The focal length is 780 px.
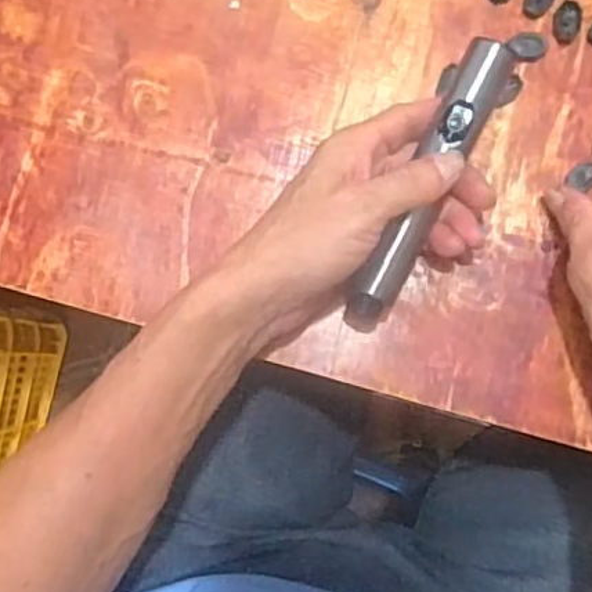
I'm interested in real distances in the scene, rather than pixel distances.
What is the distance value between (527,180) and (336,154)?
0.410 feet

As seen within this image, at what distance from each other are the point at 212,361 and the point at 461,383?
0.468ft

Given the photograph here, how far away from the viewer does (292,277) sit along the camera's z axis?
371mm

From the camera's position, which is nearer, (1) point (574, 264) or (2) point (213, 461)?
(1) point (574, 264)

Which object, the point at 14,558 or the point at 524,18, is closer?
the point at 14,558

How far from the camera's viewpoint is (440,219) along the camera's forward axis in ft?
1.37

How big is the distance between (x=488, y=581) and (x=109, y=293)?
31.6cm

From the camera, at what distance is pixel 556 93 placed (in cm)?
44.9

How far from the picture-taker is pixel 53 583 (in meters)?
0.37

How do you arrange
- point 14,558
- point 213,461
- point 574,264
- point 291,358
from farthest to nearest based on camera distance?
point 213,461 → point 291,358 → point 574,264 → point 14,558

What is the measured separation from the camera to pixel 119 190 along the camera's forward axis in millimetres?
455

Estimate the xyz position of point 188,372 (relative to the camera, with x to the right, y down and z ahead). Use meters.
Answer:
(-0.053, 0.038, 0.382)

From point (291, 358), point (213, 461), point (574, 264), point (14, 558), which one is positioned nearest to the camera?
point (14, 558)

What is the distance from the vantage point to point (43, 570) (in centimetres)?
36.5

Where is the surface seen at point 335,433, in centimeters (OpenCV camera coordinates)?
(2.9, 10.2, 58.0)

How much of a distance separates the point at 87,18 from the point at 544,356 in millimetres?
328

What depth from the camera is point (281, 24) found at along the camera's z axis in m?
0.46

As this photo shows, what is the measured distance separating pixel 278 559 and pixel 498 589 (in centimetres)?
14.8

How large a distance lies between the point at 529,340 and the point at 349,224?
139 mm

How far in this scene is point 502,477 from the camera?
55.8 centimetres

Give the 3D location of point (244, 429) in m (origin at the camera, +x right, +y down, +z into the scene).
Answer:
(-0.035, 0.090, 0.525)

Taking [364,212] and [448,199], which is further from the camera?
[448,199]

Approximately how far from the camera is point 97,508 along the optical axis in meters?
0.38
